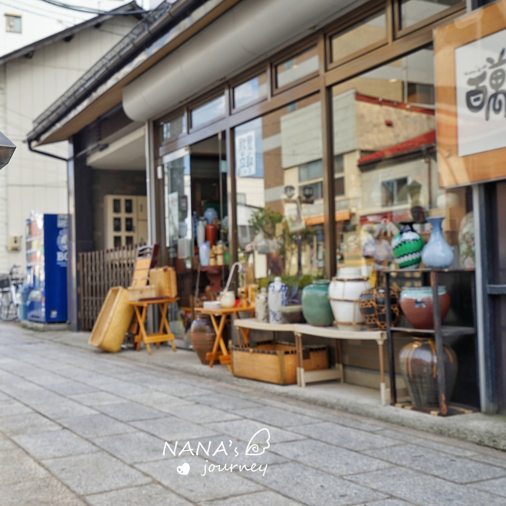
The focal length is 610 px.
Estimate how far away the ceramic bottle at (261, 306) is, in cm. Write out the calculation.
Edges: (261, 287), (262, 322)
True size ≈ 30.2 cm
Apparent size = √((262 − 261)² + (322 − 287)²) = 35 px
Depth = focal length × true size / apparent size = 610 × 30.2 / 35 = 526.3 cm
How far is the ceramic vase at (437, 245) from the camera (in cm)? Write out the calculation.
Edges: (437, 217), (437, 268)
True size ≈ 32.1 cm
Apparent size = 268 − 217 = 51 px
Depth = focal length × true size / apparent size = 610 × 32.1 / 51 = 383.9 cm
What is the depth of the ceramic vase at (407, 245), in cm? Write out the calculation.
Edges: (407, 222), (407, 268)
True size ≈ 31.2 cm
Apparent size = 268 − 222 = 46 px
Depth = focal length × true size / apparent size = 610 × 31.2 / 46 = 413.7 cm
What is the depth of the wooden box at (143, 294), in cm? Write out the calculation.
Edges: (128, 294), (156, 291)
True size ≈ 36.1 cm
Apparent size = √((156 − 128)² + (294 − 291)²) = 28 px
Depth = focal length × true size / apparent size = 610 × 36.1 / 28 = 786.5 cm
